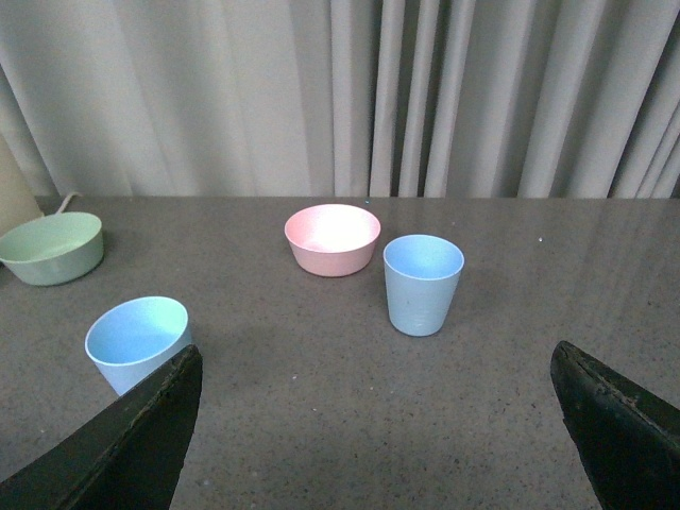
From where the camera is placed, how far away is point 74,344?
17.10 inches

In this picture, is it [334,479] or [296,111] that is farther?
[296,111]

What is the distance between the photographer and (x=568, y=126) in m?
0.633

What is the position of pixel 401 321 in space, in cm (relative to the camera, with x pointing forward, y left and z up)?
(43.1, -6.2, -6.2)

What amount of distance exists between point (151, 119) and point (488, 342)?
0.591 m

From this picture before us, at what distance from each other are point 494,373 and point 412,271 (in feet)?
0.427

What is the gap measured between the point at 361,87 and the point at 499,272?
1.062ft

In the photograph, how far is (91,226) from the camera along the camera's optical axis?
58.8cm

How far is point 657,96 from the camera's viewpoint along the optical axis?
593 millimetres

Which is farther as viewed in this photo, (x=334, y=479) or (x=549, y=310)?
(x=549, y=310)

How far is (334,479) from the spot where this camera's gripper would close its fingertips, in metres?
0.251

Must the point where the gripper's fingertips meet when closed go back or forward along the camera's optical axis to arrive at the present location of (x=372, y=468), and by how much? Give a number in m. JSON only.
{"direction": "forward", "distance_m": 0.216}

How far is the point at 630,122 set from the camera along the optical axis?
0.611 metres

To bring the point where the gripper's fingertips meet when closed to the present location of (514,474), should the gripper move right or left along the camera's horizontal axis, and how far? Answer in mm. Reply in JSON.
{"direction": "right", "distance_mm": 121}

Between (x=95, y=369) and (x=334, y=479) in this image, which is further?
(x=95, y=369)

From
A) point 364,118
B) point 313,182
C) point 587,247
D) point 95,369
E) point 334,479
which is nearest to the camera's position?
point 334,479

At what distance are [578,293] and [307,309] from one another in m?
0.317

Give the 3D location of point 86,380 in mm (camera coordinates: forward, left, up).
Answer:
(393, 238, -113)

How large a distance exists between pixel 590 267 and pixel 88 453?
0.596 m

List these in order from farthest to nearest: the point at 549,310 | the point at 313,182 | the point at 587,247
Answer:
the point at 313,182, the point at 587,247, the point at 549,310

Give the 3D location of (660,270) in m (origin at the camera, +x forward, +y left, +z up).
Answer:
(0.530, -0.405, -0.013)

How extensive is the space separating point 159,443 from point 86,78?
0.742m

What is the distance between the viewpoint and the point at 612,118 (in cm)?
61.6

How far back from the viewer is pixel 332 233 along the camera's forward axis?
59.6 centimetres

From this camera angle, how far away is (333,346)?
1.396 feet

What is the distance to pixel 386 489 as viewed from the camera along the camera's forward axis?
0.992 ft

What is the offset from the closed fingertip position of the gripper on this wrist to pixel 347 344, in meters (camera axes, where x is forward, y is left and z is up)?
(0.328, 0.000, -0.063)
